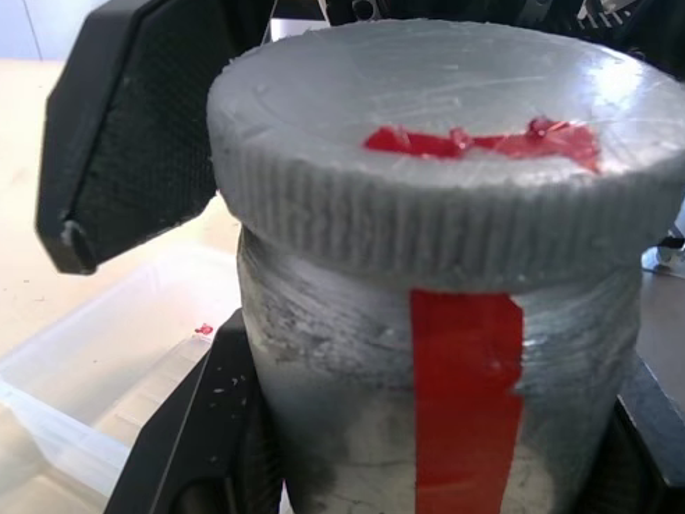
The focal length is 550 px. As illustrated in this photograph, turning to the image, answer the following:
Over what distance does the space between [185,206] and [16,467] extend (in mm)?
197

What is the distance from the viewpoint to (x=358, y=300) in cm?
5.3

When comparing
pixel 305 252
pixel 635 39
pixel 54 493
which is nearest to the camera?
pixel 305 252

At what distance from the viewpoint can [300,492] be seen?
71 millimetres

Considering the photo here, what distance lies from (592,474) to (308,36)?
0.06m

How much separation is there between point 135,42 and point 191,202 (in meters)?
0.02

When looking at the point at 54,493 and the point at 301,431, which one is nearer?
the point at 301,431

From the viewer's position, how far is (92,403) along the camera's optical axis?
0.23 metres

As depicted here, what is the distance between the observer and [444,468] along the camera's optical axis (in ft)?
0.19

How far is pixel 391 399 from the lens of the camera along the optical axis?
5.5 cm

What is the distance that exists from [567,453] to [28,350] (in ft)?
0.81

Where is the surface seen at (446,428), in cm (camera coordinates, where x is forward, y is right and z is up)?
(5.5, 1.1, -1.7)

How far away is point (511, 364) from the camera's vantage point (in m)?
0.05

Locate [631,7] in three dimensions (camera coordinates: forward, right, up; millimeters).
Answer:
(95, 51, 44)

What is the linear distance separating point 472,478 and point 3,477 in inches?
8.54

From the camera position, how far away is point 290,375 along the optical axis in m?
0.06

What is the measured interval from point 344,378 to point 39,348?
237 mm

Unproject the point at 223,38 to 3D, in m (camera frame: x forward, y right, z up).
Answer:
(0.084, -0.018, 0.033)

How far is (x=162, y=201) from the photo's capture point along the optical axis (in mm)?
68

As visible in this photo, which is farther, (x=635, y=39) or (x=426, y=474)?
(x=635, y=39)

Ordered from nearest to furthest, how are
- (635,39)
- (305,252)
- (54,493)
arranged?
1. (305,252)
2. (635,39)
3. (54,493)

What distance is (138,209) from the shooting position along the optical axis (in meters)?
0.07

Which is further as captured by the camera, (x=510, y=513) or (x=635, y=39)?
(x=635, y=39)
